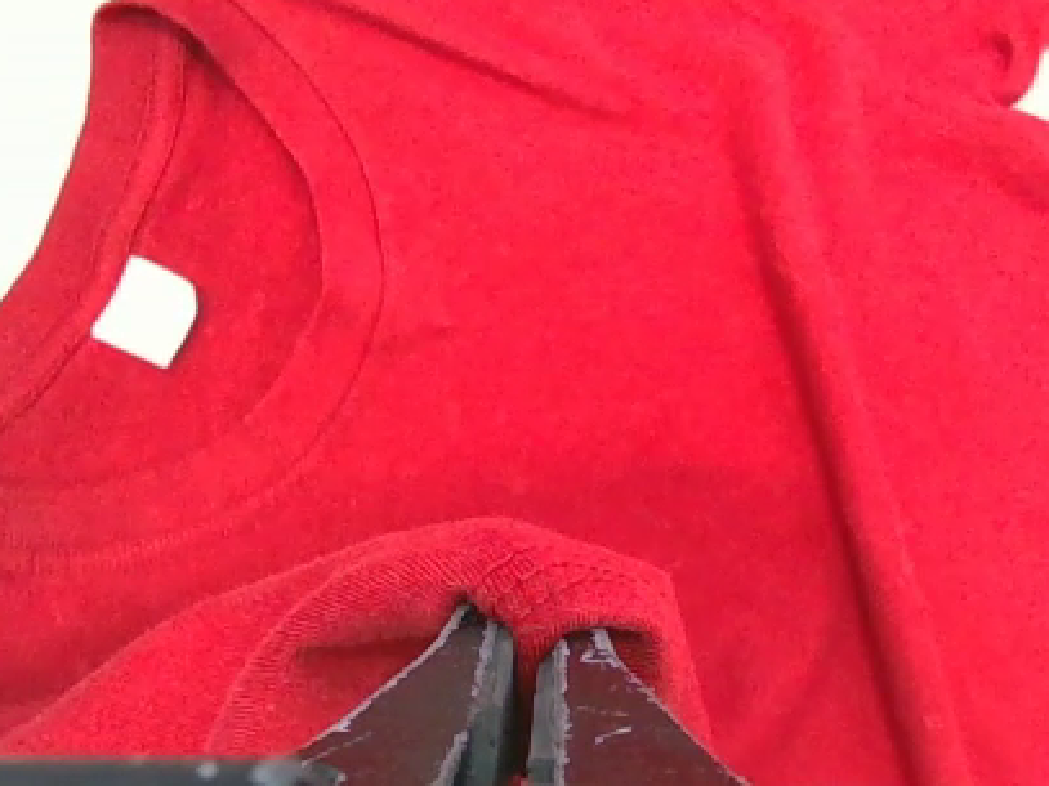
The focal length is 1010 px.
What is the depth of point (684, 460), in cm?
33.5
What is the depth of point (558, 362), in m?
0.327
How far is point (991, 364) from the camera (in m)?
0.371
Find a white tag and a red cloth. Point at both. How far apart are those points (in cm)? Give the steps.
White tag: at (148, 318), depth ~ 29.6 cm
Red cloth: at (632, 248), depth ~ 33.8 cm
Difference in the image plane ~ 14.8 cm
Depth difference = 33.8 - 29.6 = 4.2 cm
Straight-line distance = sqrt(difference in the image plane**2 + depth difference**2) = sqrt(14.8**2 + 4.2**2) = 15.4 cm
